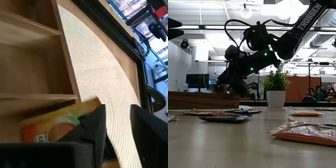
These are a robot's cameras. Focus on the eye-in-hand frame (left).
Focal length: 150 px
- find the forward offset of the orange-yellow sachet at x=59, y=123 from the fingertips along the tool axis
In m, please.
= 0.014
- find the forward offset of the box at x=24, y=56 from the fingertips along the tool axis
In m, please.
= 0.073
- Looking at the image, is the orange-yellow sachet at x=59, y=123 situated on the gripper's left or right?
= left
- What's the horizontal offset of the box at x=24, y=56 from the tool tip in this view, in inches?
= left by 4.0
